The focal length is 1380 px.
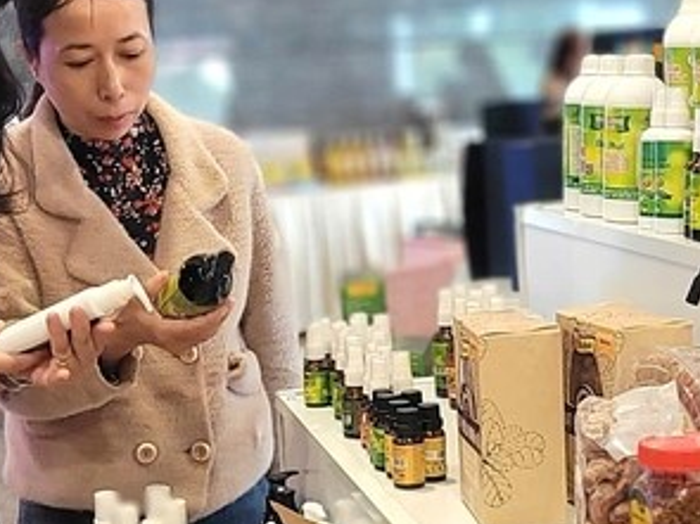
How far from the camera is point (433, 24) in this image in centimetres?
699

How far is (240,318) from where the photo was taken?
7.05ft

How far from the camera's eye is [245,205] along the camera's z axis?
201 centimetres

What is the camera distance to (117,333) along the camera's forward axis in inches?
63.3

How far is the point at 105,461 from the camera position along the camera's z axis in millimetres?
1876

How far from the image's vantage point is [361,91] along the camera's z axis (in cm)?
688

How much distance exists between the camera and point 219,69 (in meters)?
6.59

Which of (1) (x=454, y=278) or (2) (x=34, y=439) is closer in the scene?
(2) (x=34, y=439)

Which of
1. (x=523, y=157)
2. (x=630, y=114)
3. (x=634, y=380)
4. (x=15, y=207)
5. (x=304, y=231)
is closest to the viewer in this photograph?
(x=634, y=380)

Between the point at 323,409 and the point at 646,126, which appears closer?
the point at 646,126

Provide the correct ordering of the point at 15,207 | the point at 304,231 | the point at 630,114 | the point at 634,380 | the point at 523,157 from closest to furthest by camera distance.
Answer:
1. the point at 634,380
2. the point at 630,114
3. the point at 15,207
4. the point at 523,157
5. the point at 304,231

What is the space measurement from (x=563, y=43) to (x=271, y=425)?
4457mm

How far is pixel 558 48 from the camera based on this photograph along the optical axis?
248 inches

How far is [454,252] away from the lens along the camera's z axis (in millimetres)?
4823

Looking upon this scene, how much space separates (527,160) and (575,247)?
250 cm

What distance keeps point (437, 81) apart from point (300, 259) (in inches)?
78.6

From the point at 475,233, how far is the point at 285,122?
8.55ft

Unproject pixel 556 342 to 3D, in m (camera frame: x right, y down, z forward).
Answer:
(0.19, 0.07, 1.26)

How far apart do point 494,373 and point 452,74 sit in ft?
19.4

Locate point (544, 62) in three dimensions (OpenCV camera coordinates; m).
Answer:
(1.02, -1.05, 7.21)

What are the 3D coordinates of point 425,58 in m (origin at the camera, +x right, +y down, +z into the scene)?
(0.39, -1.04, 7.00)

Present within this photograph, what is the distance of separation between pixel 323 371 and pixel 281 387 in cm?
36

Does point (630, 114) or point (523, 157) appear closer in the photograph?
point (630, 114)
